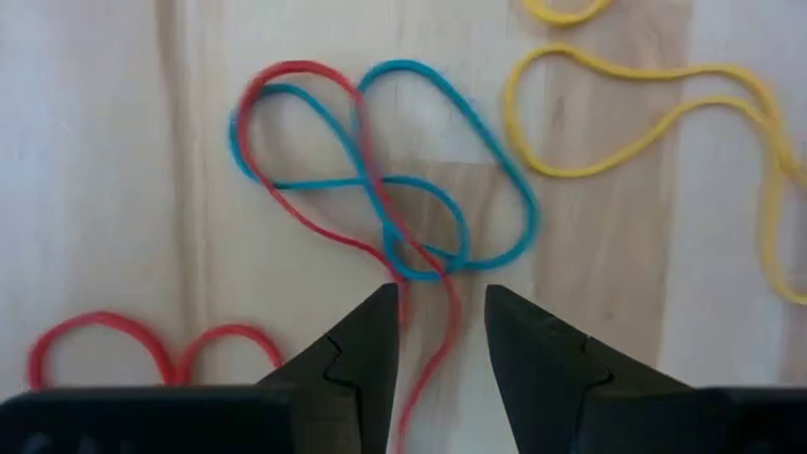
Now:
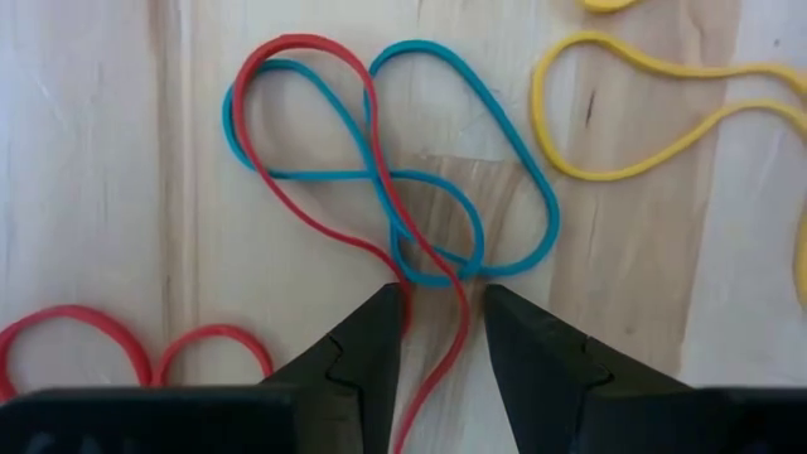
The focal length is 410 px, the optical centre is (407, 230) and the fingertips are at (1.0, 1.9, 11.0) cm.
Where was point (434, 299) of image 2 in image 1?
[426, 293]
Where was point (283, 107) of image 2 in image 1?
[281, 126]
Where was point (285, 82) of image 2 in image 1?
[282, 103]
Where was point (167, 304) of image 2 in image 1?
[185, 308]
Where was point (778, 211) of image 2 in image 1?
[740, 196]
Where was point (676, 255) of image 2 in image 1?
[649, 243]
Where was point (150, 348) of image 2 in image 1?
[171, 348]
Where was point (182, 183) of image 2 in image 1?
[194, 198]
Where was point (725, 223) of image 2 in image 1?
[692, 211]
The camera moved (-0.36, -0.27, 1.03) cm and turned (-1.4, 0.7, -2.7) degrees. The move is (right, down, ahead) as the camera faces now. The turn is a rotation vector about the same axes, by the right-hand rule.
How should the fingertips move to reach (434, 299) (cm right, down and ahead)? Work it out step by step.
Same point in image 1: (426, 293)
Lens distortion: small
With the camera's turn undone = (426, 293) rotated by (1.4, -0.7, 2.7) degrees = (418, 283)
Disparity in x = 418 - 434 = -16 px
Pixels from centre = 418 - 407 = 11 px
Depth = (focal length * move right - pixels from centre * move ahead) / disparity = (410 * (-0.36) - 11 * 1.03) / (-16) = (-147.6 - 11.33) / (-16) = -158.93 / (-16) = 9.9 cm
Right of the camera = (x - centre x) * depth / focal length = (434 - 407) * 9.9 / 410 = 0.7 cm
Down from the camera = (y - centre y) * depth / focal length = (299 - 230) * 9.9 / 410 = 1.7 cm
Offset = (right, down, depth) - fingertips = (0.7, 1.7, 9.9) - (1.0, 1.9, 11.0) = (-0.3, -0.2, -1.1) cm
Is that point where the fingertips would close? yes
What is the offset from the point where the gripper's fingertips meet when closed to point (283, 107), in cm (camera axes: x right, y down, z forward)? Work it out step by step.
Same point in image 1: (281, 126)
Lens distortion: small
With the camera's turn undone = (281, 126) rotated by (1.4, -0.7, 2.7) degrees = (280, 109)
Disparity in x = 280 - 283 = -3 px, too small to triangulate
Depth ≈ 9.5 cm
Right of the camera = (x - centre x) * depth / focal length = (283 - 407) * 9.5 / 410 = -2.9 cm
Down from the camera = (y - centre y) * depth / focal length = (107 - 230) * 9.5 / 410 = -2.9 cm
Offset = (right, down, depth) - fingertips = (-2.9, -2.9, 9.5) - (1.0, 1.9, 11.0) = (-3.9, -4.8, -1.5) cm
Is that point where the fingertips would close? no
